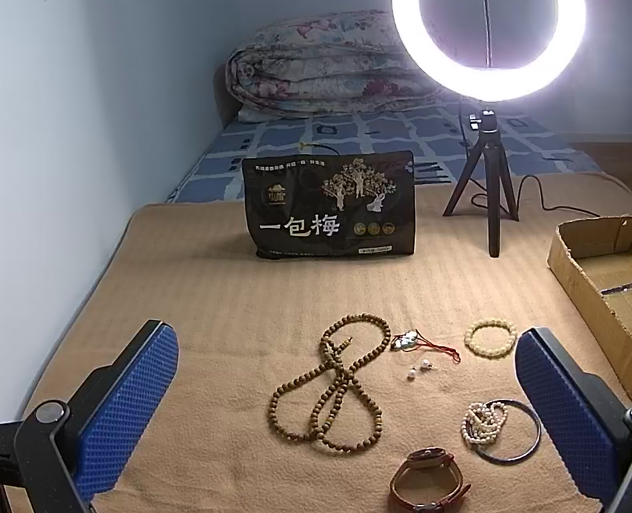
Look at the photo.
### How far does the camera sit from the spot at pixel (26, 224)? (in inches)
17.2 inches

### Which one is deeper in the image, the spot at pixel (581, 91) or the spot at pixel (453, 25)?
The spot at pixel (581, 91)

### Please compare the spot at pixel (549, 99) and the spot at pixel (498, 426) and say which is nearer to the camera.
The spot at pixel (498, 426)

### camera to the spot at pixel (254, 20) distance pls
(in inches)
59.2 inches

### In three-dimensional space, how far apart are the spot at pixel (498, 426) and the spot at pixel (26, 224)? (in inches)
23.0 inches

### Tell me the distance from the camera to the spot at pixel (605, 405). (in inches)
2.7 inches

